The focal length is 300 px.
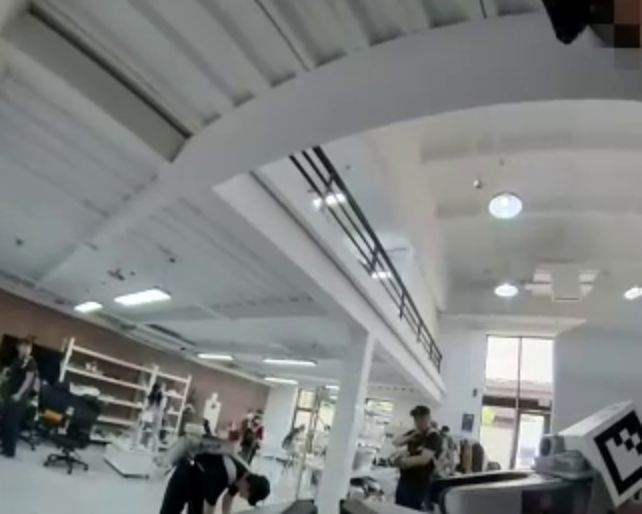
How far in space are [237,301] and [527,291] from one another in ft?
23.68

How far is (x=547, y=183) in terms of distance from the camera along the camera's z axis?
5031 mm

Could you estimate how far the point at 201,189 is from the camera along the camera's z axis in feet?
5.81

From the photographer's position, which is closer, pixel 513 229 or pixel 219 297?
pixel 219 297

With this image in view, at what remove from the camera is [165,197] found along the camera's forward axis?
196.7 centimetres

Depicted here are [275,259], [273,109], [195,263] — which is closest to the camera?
[273,109]

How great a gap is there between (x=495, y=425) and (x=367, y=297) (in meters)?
6.04

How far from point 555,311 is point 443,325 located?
3042mm

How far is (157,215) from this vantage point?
2556 mm

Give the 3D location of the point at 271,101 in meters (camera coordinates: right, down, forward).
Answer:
(-0.226, -0.730, 1.419)

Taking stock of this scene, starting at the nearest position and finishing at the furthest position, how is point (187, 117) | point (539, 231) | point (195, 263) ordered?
point (187, 117) → point (195, 263) → point (539, 231)

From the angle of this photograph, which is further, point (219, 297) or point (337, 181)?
point (219, 297)

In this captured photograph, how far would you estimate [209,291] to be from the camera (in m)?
3.95

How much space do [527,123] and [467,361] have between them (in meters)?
5.82

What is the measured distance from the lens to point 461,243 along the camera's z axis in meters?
7.07

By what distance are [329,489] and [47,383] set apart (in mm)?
5079

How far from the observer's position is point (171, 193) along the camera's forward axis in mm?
1928

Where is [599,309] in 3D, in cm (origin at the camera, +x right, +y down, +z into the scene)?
(686.2, 78.9, 592.0)

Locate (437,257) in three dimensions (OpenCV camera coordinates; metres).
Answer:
(2.806, -0.085, 7.265)

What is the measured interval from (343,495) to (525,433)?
19.636 ft

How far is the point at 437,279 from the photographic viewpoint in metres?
7.39

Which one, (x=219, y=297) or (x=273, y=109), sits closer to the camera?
(x=273, y=109)

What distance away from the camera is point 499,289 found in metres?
6.75
